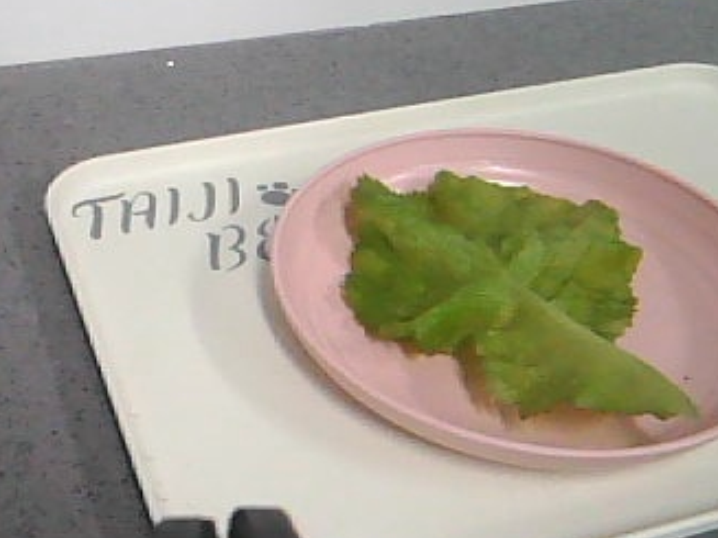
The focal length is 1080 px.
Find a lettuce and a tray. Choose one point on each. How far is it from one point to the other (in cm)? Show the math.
Lettuce: pixel (510, 279), depth ≈ 41.3 cm
Tray: pixel (231, 422), depth ≈ 39.4 cm
Difference in the image plane ≈ 11.9 cm
Depth difference = 41.3 - 39.4 = 1.9 cm
Total distance = √(difference in the image plane² + depth difference²) = √(11.9² + 1.9²) = 12.1 cm
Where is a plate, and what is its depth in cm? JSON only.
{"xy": [714, 319], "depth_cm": 43.0}
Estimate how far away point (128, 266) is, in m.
0.463
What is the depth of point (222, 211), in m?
0.495
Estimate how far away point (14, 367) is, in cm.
41.8
